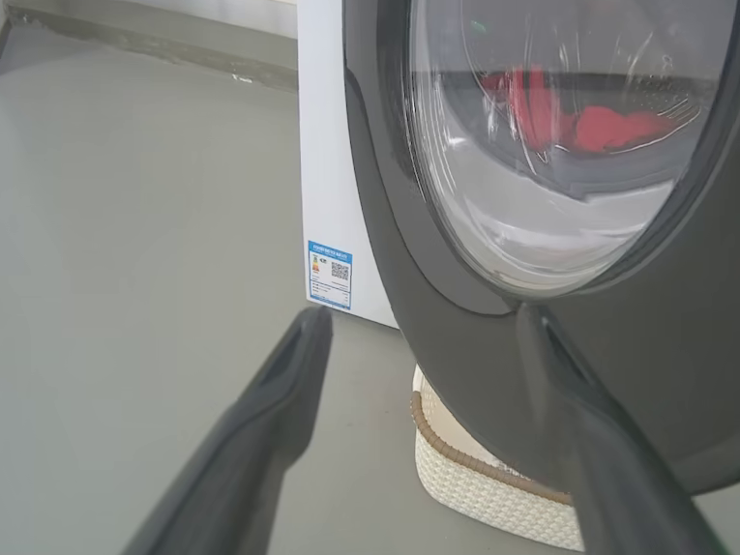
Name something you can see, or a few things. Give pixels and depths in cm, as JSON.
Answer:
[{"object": "blue label", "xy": [329, 274], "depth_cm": 65.8}]

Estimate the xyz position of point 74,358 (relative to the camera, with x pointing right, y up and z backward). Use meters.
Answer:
(-0.375, -0.102, -0.650)

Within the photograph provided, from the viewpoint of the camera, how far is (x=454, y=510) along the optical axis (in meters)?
0.507

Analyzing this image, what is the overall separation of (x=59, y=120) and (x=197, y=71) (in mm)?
401

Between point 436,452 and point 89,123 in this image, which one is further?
point 89,123

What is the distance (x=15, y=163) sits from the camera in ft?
3.217

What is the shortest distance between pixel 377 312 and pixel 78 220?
1.836 feet

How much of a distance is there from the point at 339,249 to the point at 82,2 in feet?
4.558

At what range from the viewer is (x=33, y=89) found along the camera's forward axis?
1243 mm

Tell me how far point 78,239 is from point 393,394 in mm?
585

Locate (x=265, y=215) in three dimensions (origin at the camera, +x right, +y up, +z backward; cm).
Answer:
(-18.8, 11.4, -88.9)

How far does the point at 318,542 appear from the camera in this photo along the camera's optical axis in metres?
0.493

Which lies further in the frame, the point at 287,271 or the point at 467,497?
the point at 287,271

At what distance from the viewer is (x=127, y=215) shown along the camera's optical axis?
87.3 cm

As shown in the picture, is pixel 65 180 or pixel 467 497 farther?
pixel 65 180

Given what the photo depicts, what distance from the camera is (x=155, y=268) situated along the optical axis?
77.7cm

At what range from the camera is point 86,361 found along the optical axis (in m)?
0.646

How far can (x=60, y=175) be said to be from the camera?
953 mm
